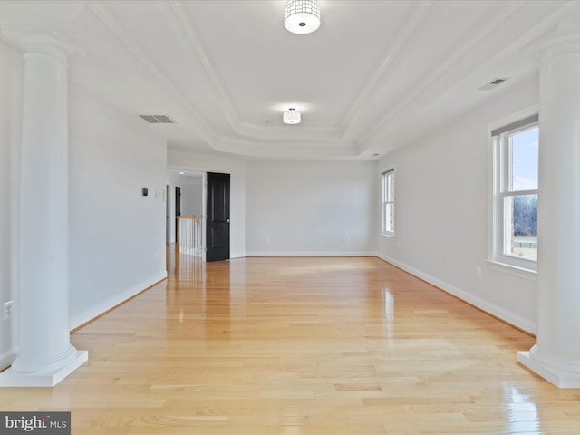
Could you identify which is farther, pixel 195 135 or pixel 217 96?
pixel 195 135

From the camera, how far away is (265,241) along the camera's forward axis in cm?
803

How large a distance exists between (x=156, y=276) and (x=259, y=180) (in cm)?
372

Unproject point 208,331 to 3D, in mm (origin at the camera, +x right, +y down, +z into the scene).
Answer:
(-811, 1137, 3107)

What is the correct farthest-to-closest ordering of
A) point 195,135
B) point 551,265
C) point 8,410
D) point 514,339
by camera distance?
point 195,135
point 514,339
point 551,265
point 8,410

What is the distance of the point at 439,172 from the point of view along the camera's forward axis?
191 inches

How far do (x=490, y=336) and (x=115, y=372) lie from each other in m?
3.28

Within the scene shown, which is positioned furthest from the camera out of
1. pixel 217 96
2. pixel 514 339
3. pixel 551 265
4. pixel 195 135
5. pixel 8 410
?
pixel 195 135

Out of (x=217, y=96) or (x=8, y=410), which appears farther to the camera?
(x=217, y=96)

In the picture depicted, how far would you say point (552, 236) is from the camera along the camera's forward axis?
7.36ft

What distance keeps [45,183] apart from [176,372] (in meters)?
1.65

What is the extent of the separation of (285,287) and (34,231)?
3375mm

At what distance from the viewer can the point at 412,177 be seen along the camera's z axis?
19.3 ft

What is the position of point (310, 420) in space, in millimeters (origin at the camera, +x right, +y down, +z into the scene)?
(118, 1176, 1798)

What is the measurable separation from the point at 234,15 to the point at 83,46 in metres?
1.24

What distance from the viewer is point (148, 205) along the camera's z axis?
4.86 m

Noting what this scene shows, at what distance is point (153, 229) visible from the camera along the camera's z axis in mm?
5055

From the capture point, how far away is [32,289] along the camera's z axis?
2197 millimetres

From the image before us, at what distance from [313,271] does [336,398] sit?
166 inches

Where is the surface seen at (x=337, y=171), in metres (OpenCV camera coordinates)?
(1.23, -1.18, 8.03)

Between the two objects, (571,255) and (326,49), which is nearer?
(571,255)

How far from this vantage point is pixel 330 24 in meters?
2.79

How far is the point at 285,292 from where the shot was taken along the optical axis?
15.2 ft
